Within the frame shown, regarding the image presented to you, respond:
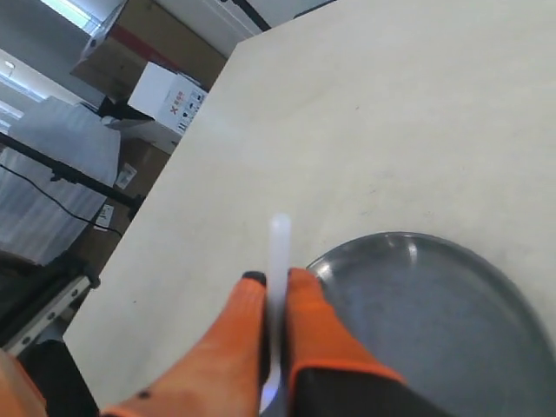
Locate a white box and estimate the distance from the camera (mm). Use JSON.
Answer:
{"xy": [165, 96], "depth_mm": 1829}

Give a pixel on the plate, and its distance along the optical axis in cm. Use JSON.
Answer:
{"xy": [451, 330], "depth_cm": 28.2}

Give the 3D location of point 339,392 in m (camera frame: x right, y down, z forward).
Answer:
(0.009, 0.031, 0.065)

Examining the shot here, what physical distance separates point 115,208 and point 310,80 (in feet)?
4.347

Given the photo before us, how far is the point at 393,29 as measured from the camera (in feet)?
1.756

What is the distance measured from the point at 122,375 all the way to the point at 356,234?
0.373 metres

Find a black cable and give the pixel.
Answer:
(56, 202)

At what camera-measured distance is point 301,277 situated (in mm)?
113

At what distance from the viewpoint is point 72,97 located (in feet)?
9.956

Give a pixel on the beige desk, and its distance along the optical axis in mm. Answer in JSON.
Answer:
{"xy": [374, 113], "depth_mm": 474}

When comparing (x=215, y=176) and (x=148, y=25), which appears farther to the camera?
(x=148, y=25)

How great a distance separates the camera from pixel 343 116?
516mm

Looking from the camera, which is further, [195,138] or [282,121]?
[195,138]

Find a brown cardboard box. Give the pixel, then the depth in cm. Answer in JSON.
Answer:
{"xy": [148, 39], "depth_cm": 213.4}

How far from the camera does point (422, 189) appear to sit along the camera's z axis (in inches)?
14.43

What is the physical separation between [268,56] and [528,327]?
26.29 inches

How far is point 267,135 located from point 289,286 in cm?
54.2

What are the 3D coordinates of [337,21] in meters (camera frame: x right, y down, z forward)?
(0.093, -0.261, 0.667)

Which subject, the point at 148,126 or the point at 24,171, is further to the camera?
the point at 148,126

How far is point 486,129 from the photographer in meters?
0.352

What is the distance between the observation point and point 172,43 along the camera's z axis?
220.7 cm

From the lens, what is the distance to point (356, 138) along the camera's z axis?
474 millimetres

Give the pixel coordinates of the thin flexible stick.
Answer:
(280, 248)
